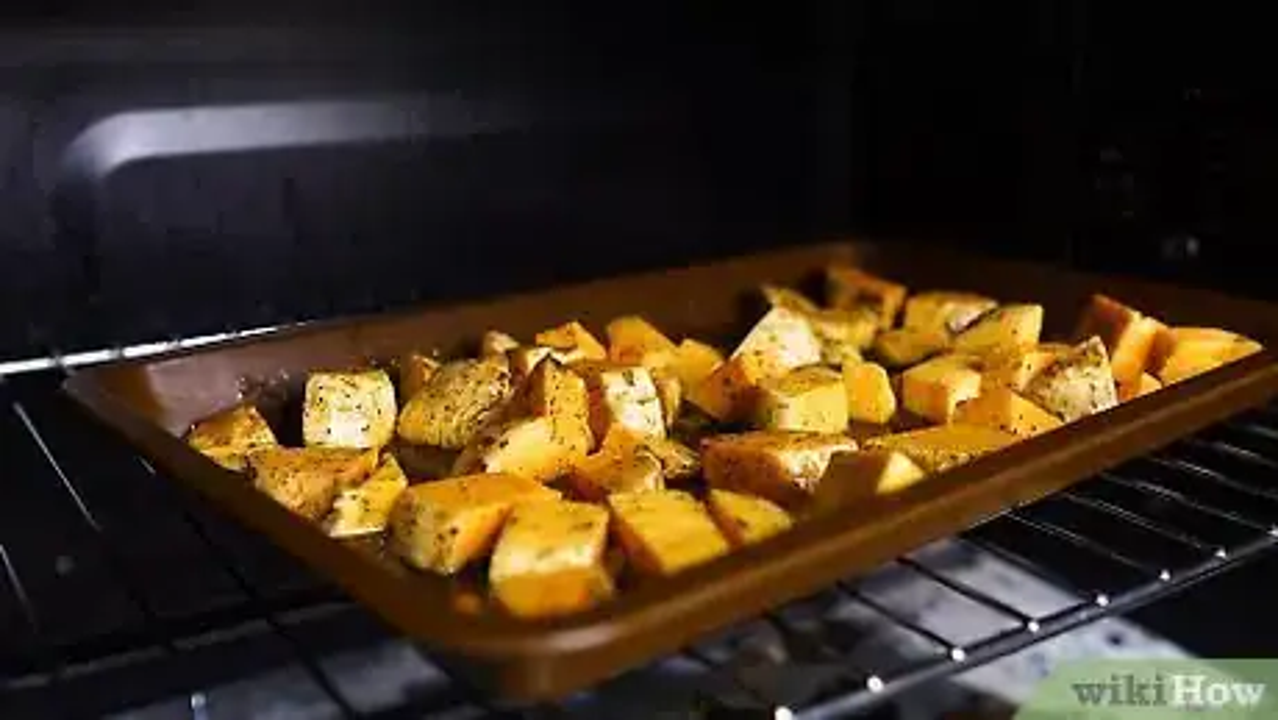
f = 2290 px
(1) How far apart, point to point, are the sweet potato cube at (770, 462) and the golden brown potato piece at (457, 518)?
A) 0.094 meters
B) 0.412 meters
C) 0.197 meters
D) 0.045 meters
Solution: A
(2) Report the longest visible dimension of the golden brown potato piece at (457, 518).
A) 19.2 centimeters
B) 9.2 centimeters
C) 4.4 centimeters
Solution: C
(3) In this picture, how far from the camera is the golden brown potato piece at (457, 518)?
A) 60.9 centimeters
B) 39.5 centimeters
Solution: A
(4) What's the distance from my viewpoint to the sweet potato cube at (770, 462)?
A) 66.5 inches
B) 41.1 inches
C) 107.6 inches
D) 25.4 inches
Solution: D
